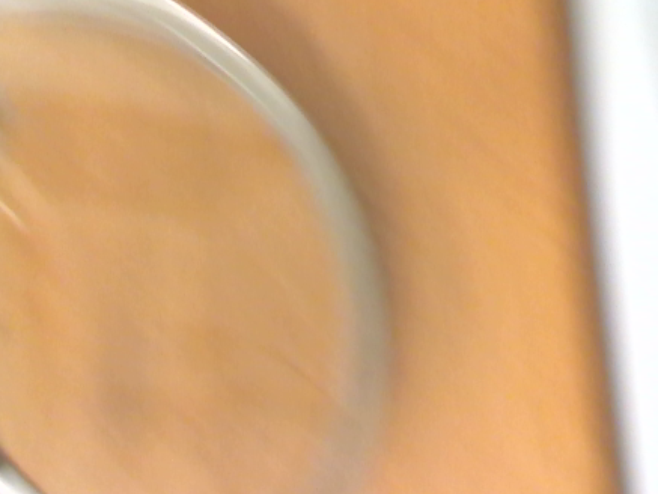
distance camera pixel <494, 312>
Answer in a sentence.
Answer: Measured from the camera, pixel <494, 312> is 0.244 meters away.
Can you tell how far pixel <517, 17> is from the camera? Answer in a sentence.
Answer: Pixel <517, 17> is at a depth of 0.251 meters.
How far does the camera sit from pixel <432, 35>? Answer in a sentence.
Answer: The estimated depth of pixel <432, 35> from the camera is 0.251 meters.
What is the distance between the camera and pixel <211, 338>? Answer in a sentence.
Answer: The camera depth at pixel <211, 338> is 0.247 meters.
